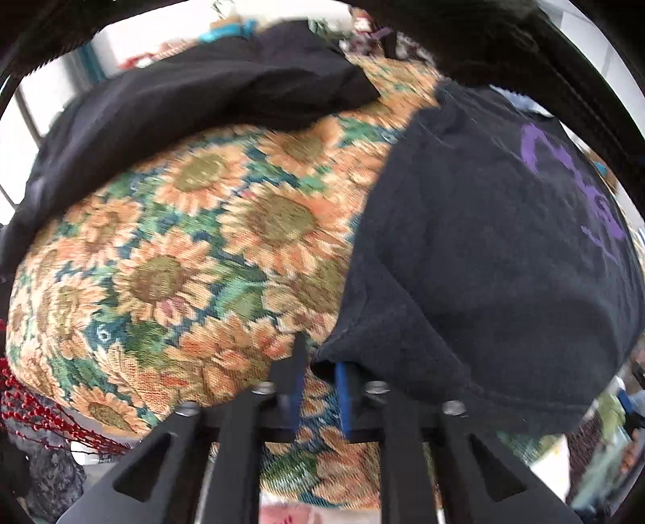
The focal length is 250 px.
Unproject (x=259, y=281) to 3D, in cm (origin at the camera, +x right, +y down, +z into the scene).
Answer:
(-3.1, 0.4, 12.5)

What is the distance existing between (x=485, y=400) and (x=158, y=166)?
11.23 inches

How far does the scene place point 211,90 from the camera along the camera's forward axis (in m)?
0.151

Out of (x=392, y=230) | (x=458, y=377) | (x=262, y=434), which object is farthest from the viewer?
(x=392, y=230)

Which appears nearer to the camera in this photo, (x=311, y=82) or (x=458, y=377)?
(x=458, y=377)

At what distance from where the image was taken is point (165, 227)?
138mm

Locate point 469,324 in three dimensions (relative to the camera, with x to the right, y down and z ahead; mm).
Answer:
(83, 29, 117)

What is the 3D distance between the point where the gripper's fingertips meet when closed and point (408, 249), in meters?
0.071

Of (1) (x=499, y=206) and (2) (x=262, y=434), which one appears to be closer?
(2) (x=262, y=434)

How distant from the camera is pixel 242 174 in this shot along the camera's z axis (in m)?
0.160

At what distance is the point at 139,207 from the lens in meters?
0.145

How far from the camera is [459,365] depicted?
0.106m

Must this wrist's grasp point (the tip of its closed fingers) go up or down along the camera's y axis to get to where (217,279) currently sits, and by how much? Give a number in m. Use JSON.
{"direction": "up", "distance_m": 0.031}

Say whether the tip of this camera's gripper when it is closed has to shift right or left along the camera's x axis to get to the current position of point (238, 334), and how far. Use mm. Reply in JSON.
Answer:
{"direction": "left", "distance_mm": 39}

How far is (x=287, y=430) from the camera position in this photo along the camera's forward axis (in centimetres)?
6.4

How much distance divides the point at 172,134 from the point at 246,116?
0.070 m

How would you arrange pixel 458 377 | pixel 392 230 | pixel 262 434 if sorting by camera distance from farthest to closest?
pixel 392 230 > pixel 458 377 > pixel 262 434

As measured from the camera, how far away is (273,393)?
0.241 feet

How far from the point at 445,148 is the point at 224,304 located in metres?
0.213

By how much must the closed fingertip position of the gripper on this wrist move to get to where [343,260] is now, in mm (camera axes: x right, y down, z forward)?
(13, -41, 2)

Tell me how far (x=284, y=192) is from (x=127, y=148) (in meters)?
0.156

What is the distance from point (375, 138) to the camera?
0.595 feet

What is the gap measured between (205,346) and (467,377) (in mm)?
134

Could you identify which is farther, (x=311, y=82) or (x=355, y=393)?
(x=311, y=82)

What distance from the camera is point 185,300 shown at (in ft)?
0.386

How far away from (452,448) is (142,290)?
16.1cm

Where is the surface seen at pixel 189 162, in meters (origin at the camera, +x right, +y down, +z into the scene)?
(-0.106, -0.089, 0.166)
